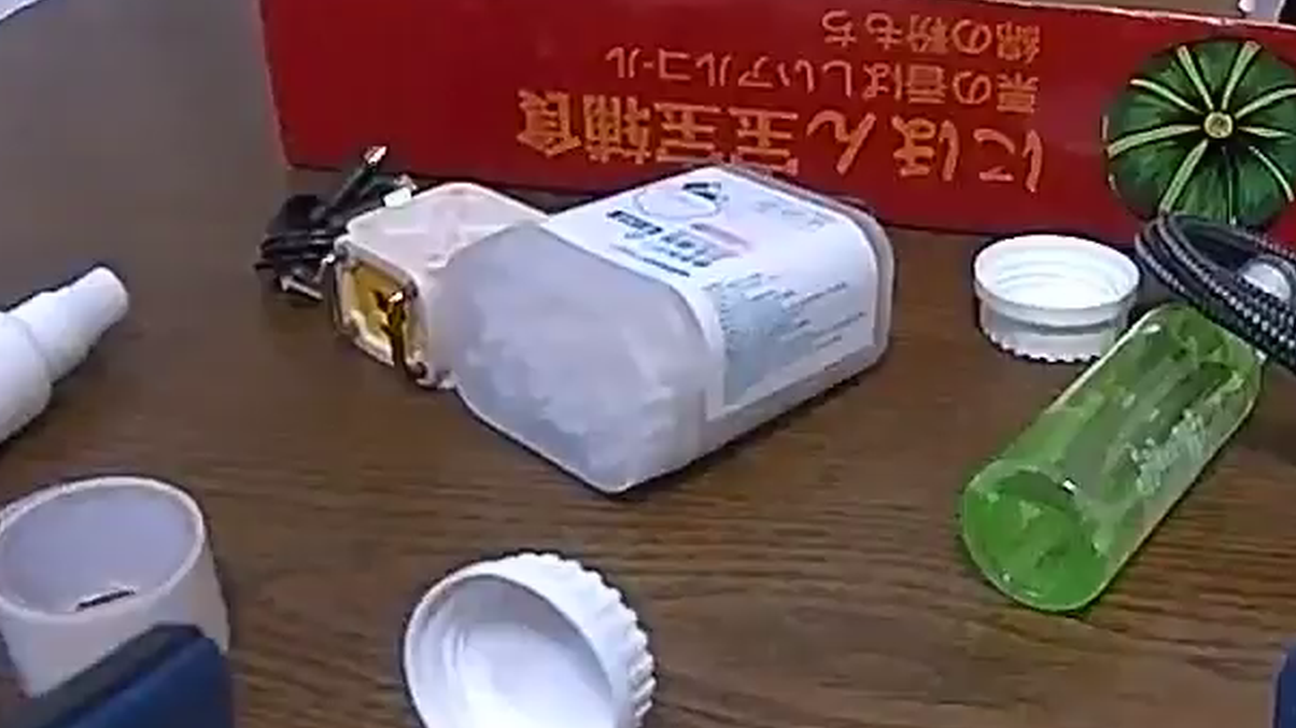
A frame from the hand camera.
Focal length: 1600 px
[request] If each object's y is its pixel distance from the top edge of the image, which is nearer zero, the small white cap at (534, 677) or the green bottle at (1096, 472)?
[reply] the green bottle
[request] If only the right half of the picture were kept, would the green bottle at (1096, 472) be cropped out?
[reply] no
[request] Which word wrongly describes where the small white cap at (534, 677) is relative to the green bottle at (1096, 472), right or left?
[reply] right
